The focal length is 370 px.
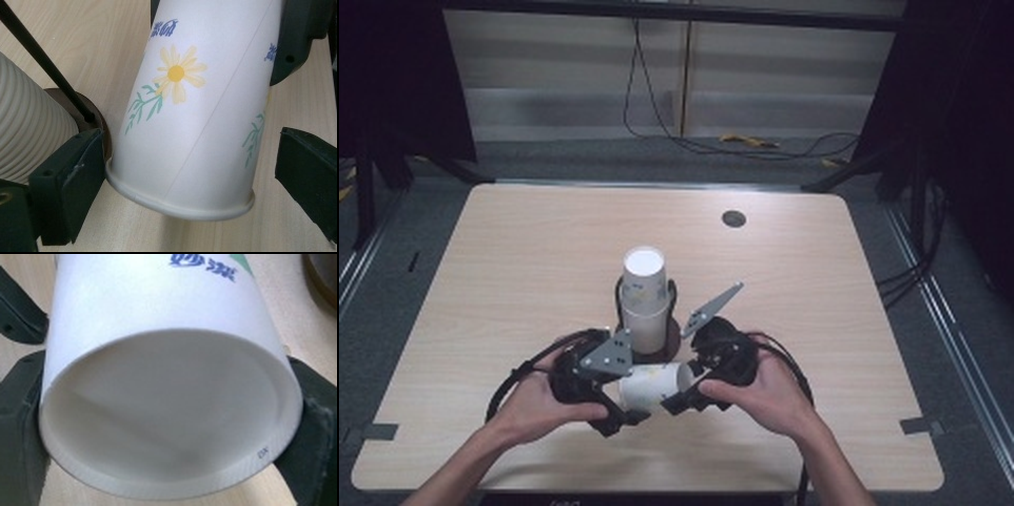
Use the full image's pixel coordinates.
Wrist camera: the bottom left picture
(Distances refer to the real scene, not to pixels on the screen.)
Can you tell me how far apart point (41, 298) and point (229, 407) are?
0.599 feet

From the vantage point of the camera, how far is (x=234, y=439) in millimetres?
75

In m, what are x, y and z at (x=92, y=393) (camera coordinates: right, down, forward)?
(-0.013, 0.002, 0.063)

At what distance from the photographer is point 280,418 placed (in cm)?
7.3

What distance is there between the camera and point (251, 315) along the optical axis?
2.53 inches

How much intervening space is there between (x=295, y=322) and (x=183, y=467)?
125 millimetres

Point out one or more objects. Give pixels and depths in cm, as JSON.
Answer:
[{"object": "flowered paper cup", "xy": [163, 346], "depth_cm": 5.8}]

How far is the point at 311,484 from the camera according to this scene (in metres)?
0.077

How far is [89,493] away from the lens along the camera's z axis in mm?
185

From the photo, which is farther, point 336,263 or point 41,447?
point 336,263

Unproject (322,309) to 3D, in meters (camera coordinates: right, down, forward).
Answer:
(0.071, -0.034, 0.180)

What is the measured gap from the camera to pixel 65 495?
0.614 ft

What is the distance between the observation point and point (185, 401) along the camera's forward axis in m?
0.067

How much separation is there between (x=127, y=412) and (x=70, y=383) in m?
0.012

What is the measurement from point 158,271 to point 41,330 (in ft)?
0.238

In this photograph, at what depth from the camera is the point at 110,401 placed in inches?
2.56

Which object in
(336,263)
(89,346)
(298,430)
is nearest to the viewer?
(89,346)

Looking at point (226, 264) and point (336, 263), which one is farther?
point (336, 263)
